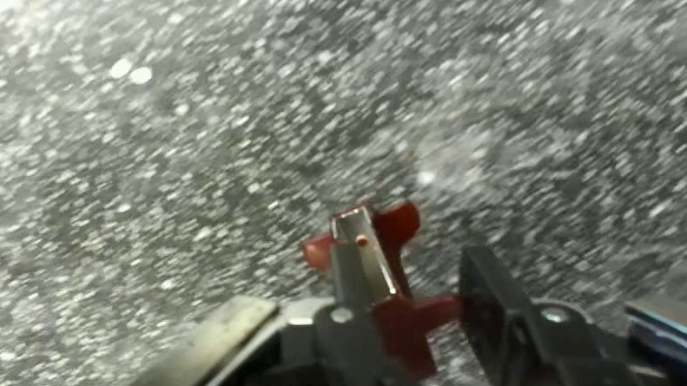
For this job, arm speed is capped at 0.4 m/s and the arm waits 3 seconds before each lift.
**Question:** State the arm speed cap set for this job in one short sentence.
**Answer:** The arm speed is capped at 0.4 m/s.

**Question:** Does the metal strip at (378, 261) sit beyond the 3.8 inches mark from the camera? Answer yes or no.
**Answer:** Yes

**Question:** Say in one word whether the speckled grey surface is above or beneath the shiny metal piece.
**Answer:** Beneath

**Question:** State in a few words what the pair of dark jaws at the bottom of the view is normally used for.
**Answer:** Gripping and holding things

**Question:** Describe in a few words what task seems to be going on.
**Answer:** Handling a small red object

